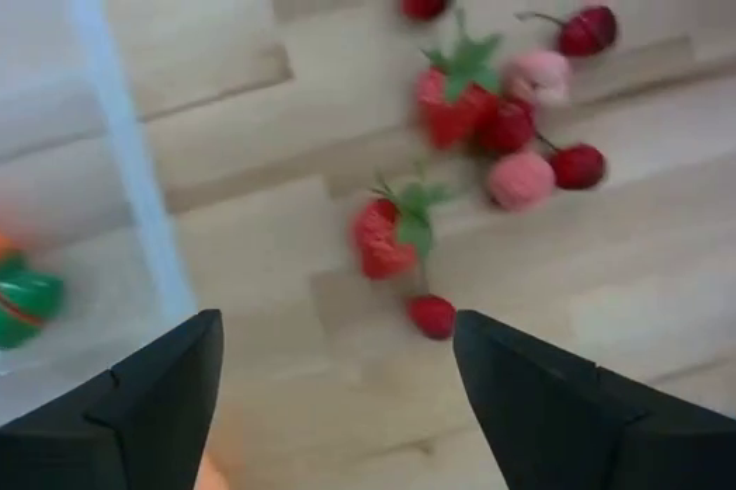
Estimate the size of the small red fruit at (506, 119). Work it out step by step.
True size ≈ 2.2 cm
Endpoints: (506, 100), (506, 152)
Size in the image = 152 - 100 = 52 px
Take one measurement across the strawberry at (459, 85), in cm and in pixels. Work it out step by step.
True size ≈ 3.2 cm
Endpoints: (431, 64), (492, 111)
Size in the image = sqrt((492 - 431)^2 + (111 - 64)^2) = 77 px
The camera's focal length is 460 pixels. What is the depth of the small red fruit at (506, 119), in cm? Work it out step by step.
Distance from the camera = focal length * true size / size in the image = 460 * 2.2 / 52 = 19.5 cm
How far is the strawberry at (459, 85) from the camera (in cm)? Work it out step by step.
Distance from the camera = focal length * true size / size in the image = 460 * 3.2 / 77 = 19.1 cm
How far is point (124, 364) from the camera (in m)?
0.075
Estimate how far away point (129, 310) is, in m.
0.207
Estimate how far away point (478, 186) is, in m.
0.209
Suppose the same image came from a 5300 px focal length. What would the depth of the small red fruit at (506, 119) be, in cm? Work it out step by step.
Distance from the camera = focal length * true size / size in the image = 5300 * 2.2 / 52 = 224.2 cm
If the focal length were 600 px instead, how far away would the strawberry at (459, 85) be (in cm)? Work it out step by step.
Distance from the camera = focal length * true size / size in the image = 600 * 3.2 / 77 = 24.9 cm
